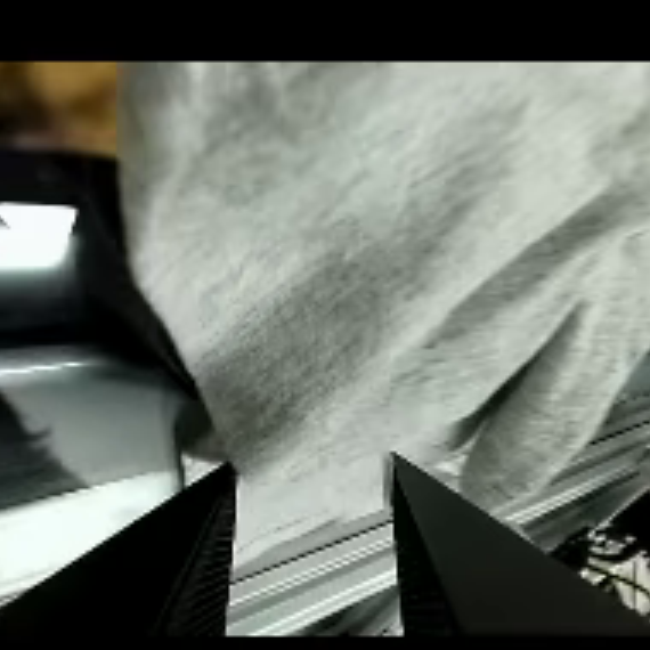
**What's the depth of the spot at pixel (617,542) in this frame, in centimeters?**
About 68.3 centimeters

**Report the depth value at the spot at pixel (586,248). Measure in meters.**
About 0.232 meters

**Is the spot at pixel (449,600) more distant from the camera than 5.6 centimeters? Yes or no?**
Yes

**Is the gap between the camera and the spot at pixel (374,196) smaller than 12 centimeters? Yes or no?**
No

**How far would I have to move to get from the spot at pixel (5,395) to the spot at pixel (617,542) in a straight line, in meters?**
About 0.636 meters

